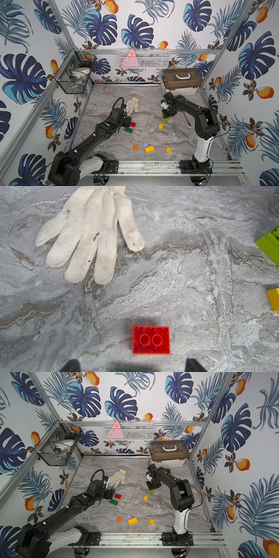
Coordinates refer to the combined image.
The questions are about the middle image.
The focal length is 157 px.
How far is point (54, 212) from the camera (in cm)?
26.3
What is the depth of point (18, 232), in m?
0.25
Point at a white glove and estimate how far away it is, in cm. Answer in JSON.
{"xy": [92, 224], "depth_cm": 25.4}
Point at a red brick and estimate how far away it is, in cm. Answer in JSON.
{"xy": [150, 340], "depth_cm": 20.1}
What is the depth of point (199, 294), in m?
0.25
